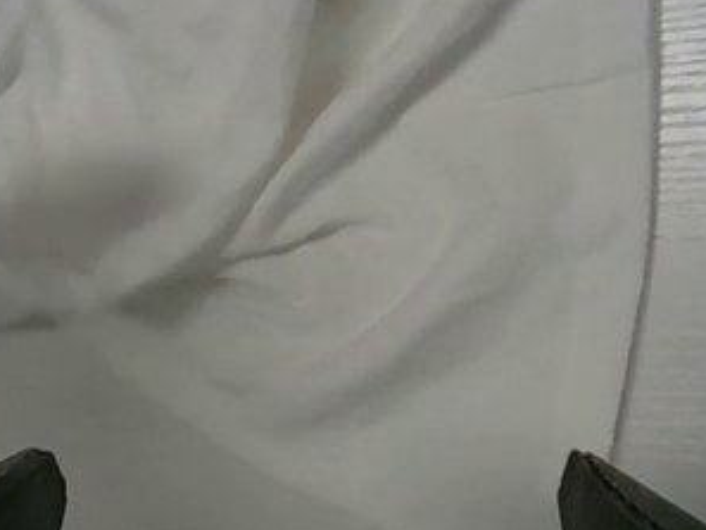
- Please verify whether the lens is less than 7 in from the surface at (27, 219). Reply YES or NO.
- NO
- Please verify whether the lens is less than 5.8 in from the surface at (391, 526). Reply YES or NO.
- NO
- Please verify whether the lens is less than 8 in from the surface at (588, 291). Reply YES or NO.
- NO
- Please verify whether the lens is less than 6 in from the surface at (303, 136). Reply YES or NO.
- NO
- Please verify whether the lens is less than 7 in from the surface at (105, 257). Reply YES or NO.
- NO
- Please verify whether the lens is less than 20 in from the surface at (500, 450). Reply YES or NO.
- YES
